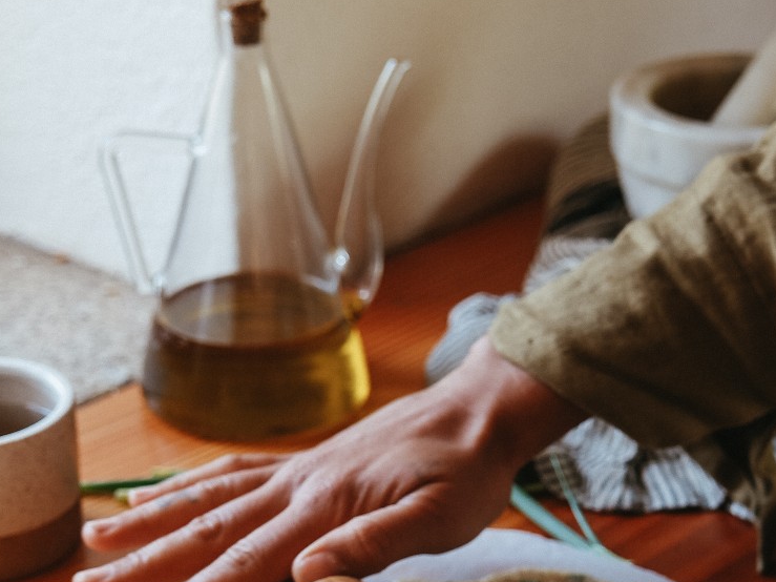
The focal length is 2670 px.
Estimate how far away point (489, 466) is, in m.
1.170
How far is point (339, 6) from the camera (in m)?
1.414
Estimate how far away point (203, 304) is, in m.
1.280
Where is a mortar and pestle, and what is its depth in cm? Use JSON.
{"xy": [726, 90], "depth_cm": 151.3}
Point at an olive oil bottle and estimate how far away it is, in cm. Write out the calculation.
Position in the image: (257, 261)
Edges: (254, 439), (261, 0)
Apparent size = sqrt((261 - 254)^2 + (439 - 0)^2) = 439 px
True size ≈ 21.1 cm
Distance from the camera = focal length * true size / apparent size = 2670 * 21.1 / 439 = 128.3 cm
